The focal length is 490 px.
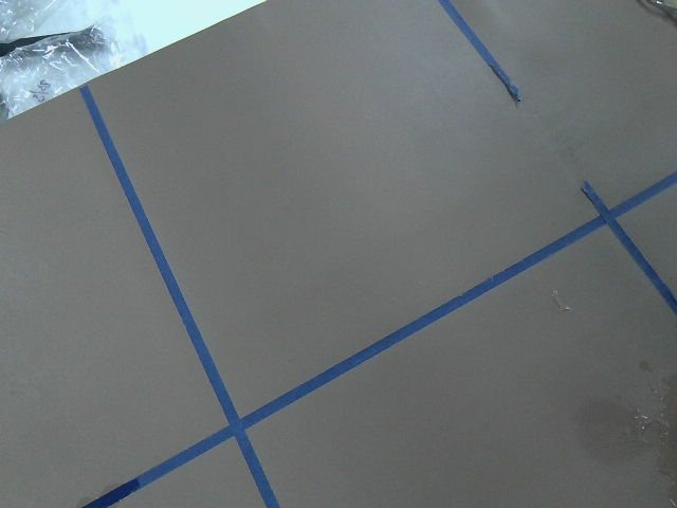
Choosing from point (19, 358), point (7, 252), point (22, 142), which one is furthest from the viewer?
point (22, 142)

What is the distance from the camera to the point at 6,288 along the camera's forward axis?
0.471m

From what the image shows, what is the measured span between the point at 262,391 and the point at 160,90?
336 millimetres

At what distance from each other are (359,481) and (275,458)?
0.242 feet

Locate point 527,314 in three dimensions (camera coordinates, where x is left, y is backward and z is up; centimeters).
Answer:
(-17.4, -45.5, -5.4)

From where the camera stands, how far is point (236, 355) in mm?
449

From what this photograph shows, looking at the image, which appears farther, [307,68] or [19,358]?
[307,68]

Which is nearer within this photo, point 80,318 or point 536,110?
point 80,318

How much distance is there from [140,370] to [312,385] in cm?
15.7

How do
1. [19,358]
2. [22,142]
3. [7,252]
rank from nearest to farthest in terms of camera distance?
[19,358] → [7,252] → [22,142]

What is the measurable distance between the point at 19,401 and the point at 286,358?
0.796 feet

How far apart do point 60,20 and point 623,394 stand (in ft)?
2.611

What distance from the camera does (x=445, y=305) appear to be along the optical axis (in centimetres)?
45.9

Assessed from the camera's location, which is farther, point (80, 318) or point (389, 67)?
point (389, 67)

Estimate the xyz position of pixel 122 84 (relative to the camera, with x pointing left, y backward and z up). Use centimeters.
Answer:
(23.5, -53.2, 18.7)

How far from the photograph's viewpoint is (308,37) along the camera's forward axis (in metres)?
0.545

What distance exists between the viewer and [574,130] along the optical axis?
1.665 feet

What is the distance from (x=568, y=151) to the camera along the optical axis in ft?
1.643

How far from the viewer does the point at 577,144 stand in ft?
1.650

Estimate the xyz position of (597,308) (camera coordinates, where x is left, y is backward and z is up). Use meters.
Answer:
(-0.239, -0.455, -0.048)

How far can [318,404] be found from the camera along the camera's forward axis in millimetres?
436

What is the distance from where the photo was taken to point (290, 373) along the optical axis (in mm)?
444

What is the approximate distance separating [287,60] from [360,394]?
35.9 centimetres
